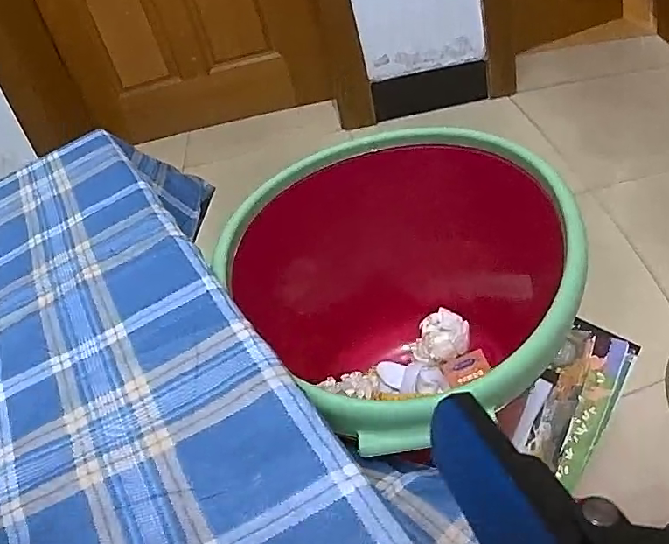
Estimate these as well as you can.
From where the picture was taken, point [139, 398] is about 25.7 cm away.
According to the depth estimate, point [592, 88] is 143.7 cm from the camera.
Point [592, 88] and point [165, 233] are 151.1 cm apart.
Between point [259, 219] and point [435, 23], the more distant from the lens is point [435, 23].
